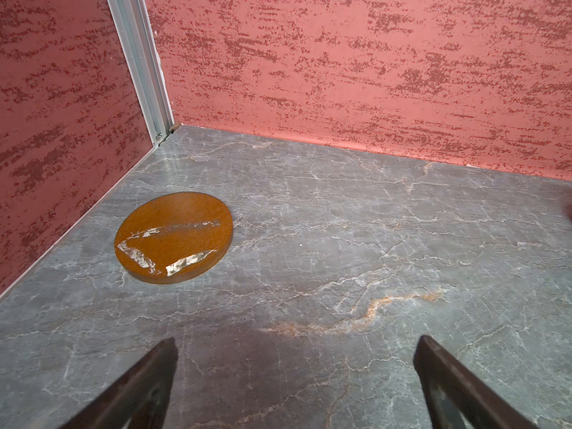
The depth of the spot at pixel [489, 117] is 37.4 cm.
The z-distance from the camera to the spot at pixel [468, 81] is 34.6 cm.
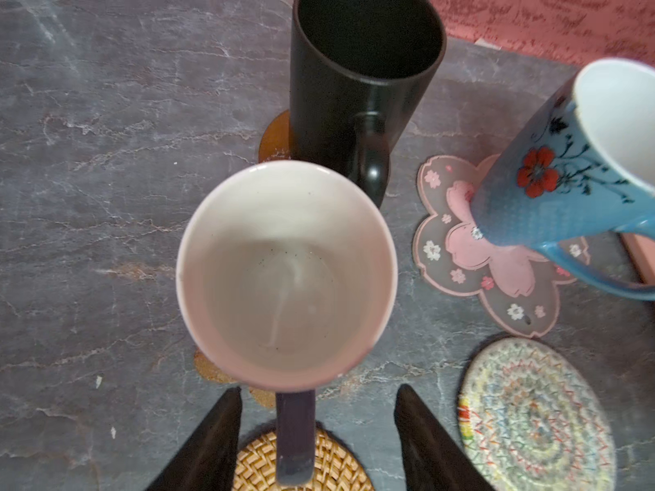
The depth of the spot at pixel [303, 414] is 10.2 cm.
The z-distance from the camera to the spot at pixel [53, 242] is 18.5 cm.
